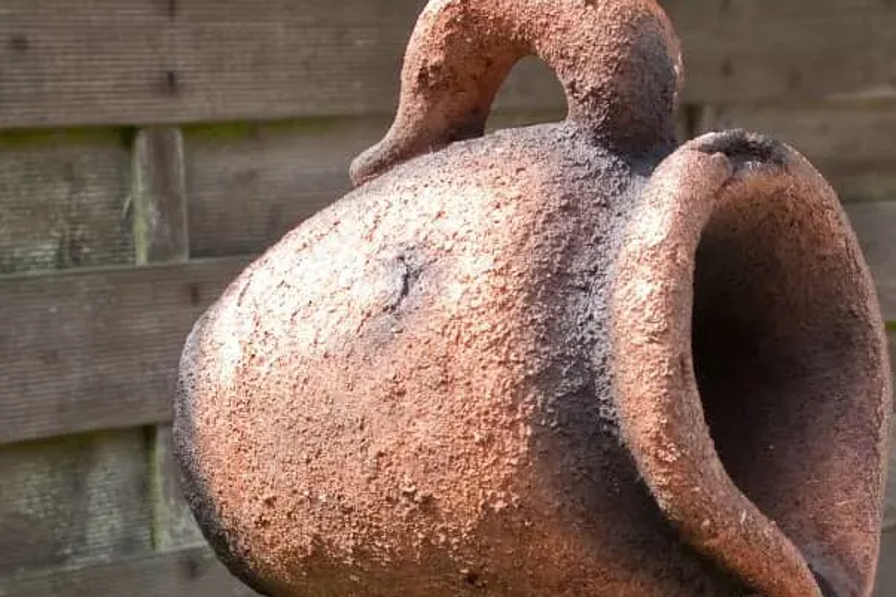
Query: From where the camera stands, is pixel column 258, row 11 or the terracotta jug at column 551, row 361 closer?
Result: the terracotta jug at column 551, row 361
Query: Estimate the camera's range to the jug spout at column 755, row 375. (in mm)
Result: 856 mm
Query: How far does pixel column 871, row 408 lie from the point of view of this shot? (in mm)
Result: 841 mm
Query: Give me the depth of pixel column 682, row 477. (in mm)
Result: 766 mm
